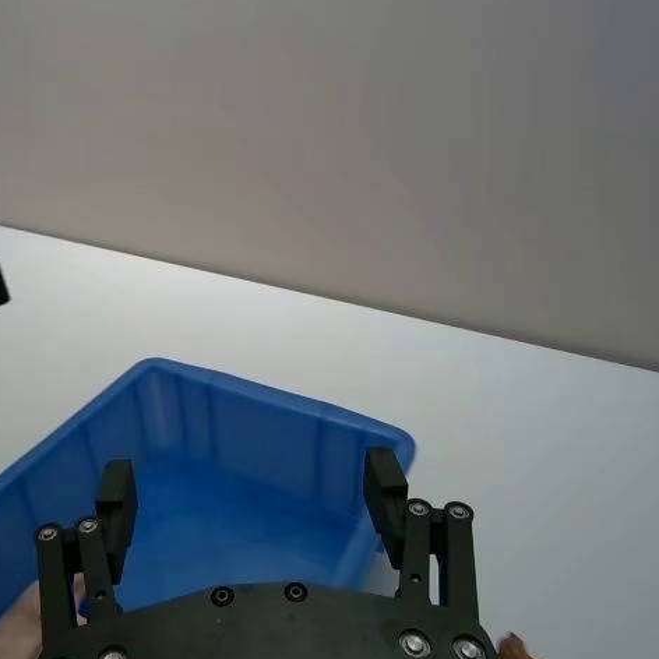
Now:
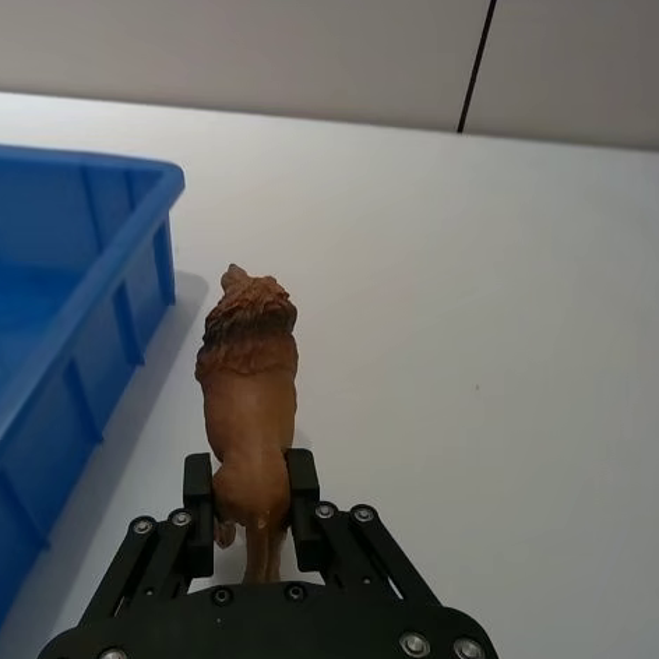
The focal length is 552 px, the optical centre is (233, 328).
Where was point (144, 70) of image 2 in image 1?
[352, 275]
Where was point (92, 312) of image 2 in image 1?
hidden
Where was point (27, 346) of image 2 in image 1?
[245, 572]
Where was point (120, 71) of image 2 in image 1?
[329, 273]
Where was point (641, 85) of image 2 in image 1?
out of view
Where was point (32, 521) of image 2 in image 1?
out of view
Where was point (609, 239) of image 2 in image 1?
out of view
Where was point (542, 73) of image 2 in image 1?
out of view
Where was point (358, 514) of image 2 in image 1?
on the gripper
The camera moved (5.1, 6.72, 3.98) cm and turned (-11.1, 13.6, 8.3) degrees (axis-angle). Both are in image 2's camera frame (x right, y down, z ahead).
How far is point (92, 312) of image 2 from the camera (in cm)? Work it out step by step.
In image 1: hidden, so can't triangulate
Depth ≈ 19.1 cm
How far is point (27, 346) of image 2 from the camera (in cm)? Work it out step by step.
In image 1: (245, 572)
Lens distortion: small
Without the rotation = (245, 572) rotated by (11.1, -13.6, -8.3) degrees = (142, 461)
Parallax in x = 142 − 27 = 115 px
Pixels from centre = 142 − 233 = -91 px
Depth = (focal length × move right − pixels from centre × move ahead) / parallax = (552 × 5.1 − (-91) × 3.98) / 115 = (2815.2 − (-362.18)) / 115 = 3177.38 / 115 = 27.6 cm
